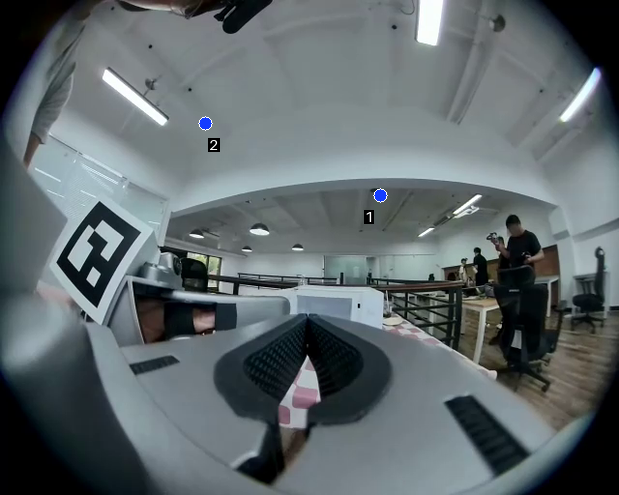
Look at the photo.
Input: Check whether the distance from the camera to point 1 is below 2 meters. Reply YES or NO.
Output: NO
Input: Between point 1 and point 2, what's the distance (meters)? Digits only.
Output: 4.32
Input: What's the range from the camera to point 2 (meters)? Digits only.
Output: 1.96
